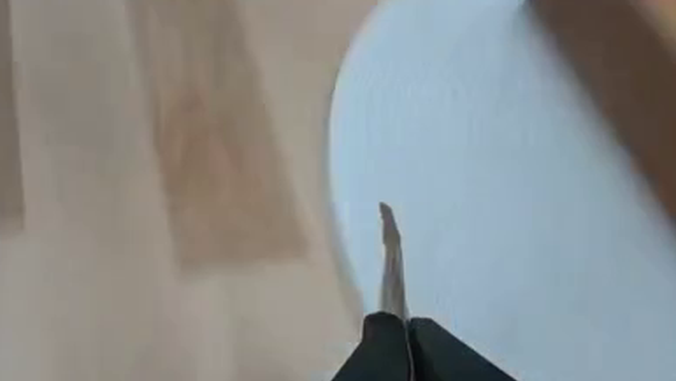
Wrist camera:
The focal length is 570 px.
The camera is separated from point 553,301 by 0.21 m.
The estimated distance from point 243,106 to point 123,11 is 0.06 m.
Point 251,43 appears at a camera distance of 0.25 m.
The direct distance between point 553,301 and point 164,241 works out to 0.14 m.
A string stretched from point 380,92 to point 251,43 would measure 0.06 m.
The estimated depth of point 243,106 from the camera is 0.23 m.
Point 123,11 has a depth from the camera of 0.24 m.
